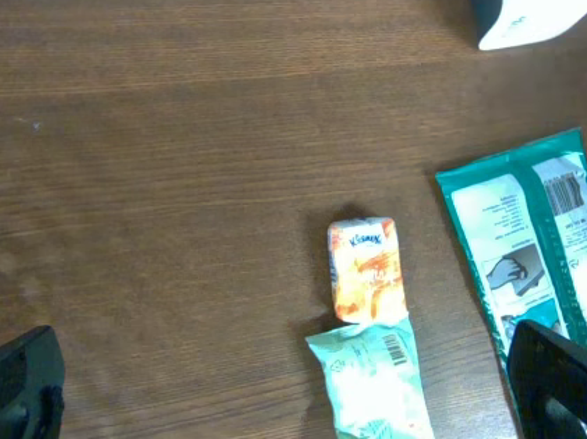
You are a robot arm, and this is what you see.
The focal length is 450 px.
With the least rotation, the arm should get the barcode seen at (563, 193) off the edge of the image. Should the camera yaw left or right?
left
Suppose a light puff of air blows the barcode seen at (563, 193) slightly toward the camera's left. Do the barcode seen at (563, 193) and the pale green packet seen at (366, 354) end up further apart or closer together?
closer together
If you scatter-plot the objects' pixel coordinates on matplotlib's default y-up axes without inverting them, which of the small orange tissue pack seen at (363, 239) or the pale green packet seen at (366, 354) is plotted lower?
the small orange tissue pack
